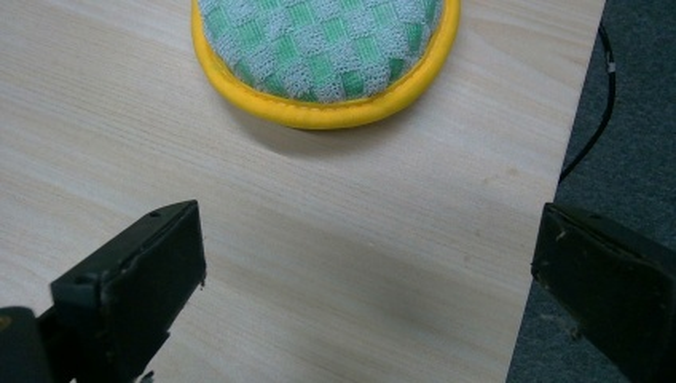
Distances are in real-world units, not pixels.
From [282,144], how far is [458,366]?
0.386 ft

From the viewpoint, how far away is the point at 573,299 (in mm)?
76

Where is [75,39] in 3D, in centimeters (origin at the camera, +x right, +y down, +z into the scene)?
(-12.9, -7.6, 17.0)

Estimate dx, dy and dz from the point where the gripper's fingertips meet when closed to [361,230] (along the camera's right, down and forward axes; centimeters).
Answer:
(0.1, 0.8, 3.5)

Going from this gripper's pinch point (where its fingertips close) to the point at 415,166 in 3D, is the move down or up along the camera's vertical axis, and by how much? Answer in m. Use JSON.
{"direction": "up", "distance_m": 0.020}

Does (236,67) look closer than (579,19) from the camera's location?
Yes

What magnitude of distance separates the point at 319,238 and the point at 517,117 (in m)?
0.105

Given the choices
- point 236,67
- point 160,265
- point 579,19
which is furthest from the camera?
point 579,19

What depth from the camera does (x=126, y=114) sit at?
0.161m

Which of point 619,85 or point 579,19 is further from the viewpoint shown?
point 619,85

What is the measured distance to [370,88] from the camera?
132 mm

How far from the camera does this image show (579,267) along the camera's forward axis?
0.242 feet

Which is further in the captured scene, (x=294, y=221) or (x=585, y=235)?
(x=294, y=221)

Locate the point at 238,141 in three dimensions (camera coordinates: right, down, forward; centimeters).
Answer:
(-4.5, -2.3, 15.7)

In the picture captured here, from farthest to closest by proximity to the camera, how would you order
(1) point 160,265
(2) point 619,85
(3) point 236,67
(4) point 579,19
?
1. (2) point 619,85
2. (4) point 579,19
3. (3) point 236,67
4. (1) point 160,265

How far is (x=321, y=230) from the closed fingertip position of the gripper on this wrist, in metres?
0.040

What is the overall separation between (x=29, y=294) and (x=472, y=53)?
223 mm

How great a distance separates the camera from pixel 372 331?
0.457 feet

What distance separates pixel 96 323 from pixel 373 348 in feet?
0.348

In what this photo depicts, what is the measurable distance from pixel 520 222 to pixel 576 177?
0.824 m

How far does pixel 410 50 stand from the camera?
13.4 cm

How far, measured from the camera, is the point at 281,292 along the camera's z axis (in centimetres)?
14.3

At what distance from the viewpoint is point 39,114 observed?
16.1 cm

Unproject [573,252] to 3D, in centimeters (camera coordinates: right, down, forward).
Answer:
(5.2, 1.3, 7.5)

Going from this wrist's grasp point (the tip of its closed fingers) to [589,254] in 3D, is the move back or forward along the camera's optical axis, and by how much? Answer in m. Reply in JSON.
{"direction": "back", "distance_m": 0.041}

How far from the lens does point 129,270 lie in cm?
6.2
